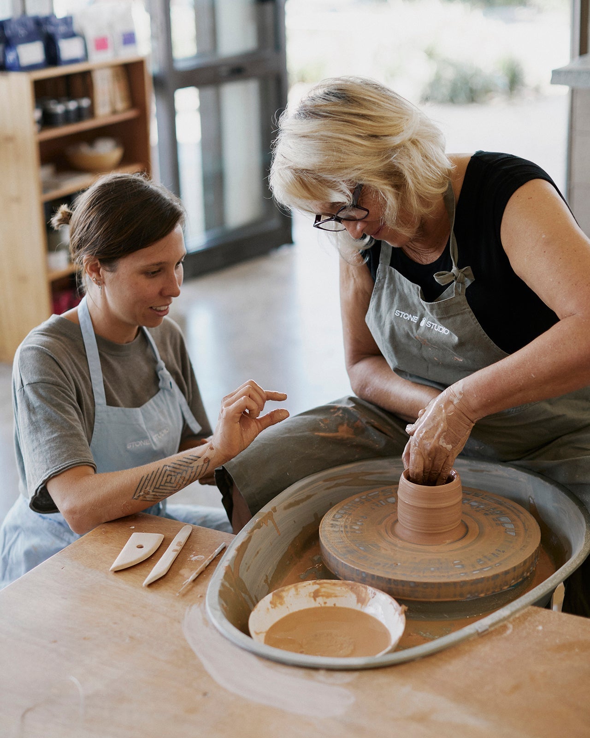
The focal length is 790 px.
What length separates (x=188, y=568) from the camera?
4.04 ft

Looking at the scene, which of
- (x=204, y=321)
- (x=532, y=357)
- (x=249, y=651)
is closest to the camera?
(x=249, y=651)

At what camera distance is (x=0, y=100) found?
352 cm

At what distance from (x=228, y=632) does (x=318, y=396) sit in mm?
2412

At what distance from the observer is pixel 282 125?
4.84 ft

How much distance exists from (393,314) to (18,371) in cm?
77

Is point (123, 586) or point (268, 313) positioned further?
point (268, 313)

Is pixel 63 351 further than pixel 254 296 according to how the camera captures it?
No

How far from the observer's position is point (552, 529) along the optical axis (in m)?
1.49

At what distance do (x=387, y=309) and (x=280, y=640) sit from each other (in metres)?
0.80

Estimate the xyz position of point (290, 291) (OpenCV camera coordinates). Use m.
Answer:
(-0.03, -0.48, 4.86)

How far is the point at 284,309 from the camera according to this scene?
15.0 feet

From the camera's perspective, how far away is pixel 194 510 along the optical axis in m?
1.95

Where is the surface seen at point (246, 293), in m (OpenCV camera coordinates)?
(-0.30, -0.46, 4.84)

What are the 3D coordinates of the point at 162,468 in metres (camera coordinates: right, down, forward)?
(-0.24, 0.18, 1.43)

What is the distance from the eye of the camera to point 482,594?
4.17ft

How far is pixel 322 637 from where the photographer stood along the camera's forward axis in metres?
1.15

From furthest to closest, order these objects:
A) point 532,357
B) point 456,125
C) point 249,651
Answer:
1. point 456,125
2. point 532,357
3. point 249,651

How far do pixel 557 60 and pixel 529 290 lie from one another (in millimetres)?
11556

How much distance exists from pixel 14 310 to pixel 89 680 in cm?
311

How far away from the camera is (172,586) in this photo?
1186 millimetres

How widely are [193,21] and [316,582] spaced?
4.29 m

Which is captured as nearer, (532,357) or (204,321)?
(532,357)
